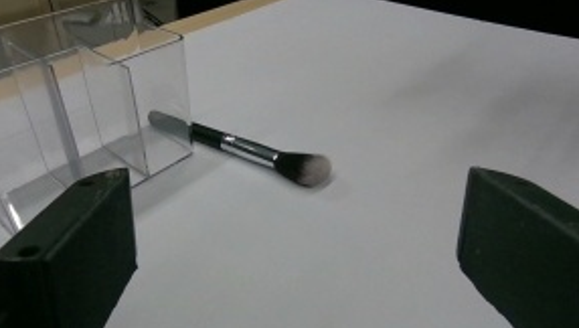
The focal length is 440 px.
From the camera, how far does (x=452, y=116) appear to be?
38.5 cm

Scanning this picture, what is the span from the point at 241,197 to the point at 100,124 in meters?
0.10

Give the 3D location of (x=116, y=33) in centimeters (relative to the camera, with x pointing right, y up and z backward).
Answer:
(-11.4, 8.6, -28.2)

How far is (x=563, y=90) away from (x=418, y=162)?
0.19 meters

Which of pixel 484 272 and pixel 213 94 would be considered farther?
pixel 213 94

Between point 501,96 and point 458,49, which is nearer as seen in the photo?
point 501,96

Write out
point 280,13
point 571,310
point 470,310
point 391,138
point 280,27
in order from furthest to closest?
point 280,13 → point 280,27 → point 391,138 → point 470,310 → point 571,310

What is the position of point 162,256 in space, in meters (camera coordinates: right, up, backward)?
(-0.069, -0.050, -0.236)

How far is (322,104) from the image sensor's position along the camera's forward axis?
39.1cm

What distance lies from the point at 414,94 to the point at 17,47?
320 millimetres

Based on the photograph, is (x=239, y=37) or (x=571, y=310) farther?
(x=239, y=37)

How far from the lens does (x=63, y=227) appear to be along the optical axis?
0.07 meters

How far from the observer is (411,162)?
32.3 cm

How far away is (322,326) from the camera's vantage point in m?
0.21

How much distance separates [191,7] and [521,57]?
1.34 m

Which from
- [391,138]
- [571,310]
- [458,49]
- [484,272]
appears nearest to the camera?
[571,310]

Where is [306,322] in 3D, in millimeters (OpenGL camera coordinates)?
(8, -75, -208)

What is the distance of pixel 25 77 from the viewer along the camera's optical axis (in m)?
0.20

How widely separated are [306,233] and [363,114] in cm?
15.8

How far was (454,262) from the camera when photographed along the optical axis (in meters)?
0.25

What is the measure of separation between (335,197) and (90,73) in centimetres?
16.3

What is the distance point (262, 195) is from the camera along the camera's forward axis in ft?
0.93

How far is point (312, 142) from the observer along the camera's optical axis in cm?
33.9
